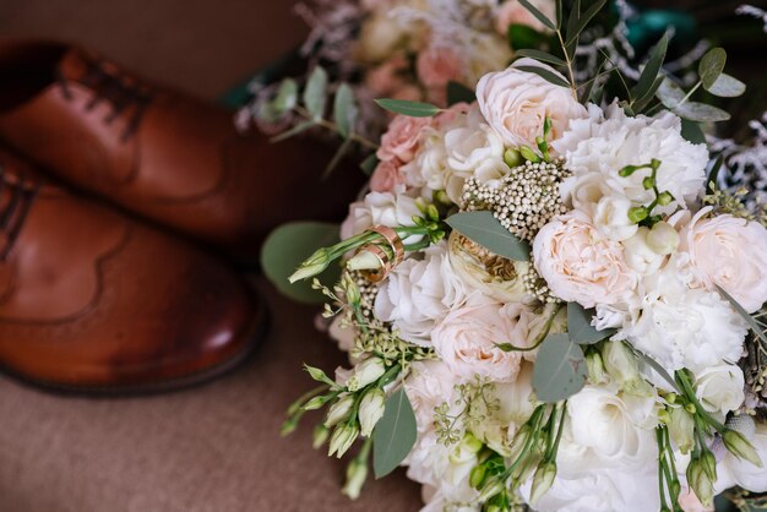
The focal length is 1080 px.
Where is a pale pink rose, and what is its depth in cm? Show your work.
Location: (526, 104)
Edges: (477, 93), (585, 116)
Span in the image = √((585 − 477)² + (116 − 93)²) = 110 px
Physical span ≈ 5.0 cm
Depth = focal length × physical span / span in the image = 1080 × 5.0 / 110 = 49.1 cm
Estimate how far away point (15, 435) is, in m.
0.675
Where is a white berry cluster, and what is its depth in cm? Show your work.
Location: (521, 197)
Edges: (466, 206), (558, 190)
Span in the image = √((558 − 466)² + (206 − 190)²) = 93 px
Physical span ≈ 4.1 cm
Depth = focal length × physical span / span in the image = 1080 × 4.1 / 93 = 47.6 cm
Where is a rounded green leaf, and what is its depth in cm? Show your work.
Location: (293, 256)
Edges: (290, 298), (305, 222)
Span in the image = √((305 − 290)² + (298 − 222)²) = 77 px
Physical span ≈ 4.4 cm
Depth = focal length × physical span / span in the image = 1080 × 4.4 / 77 = 61.7 cm
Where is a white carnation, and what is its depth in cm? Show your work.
Location: (630, 148)
Edges: (553, 146), (706, 164)
Span in the image = √((706 − 553)² + (164 − 146)²) = 154 px
Physical span ≈ 6.6 cm
Depth = focal length × physical span / span in the image = 1080 × 6.6 / 154 = 46.3 cm
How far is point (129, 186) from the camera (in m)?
0.765
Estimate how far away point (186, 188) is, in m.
0.756
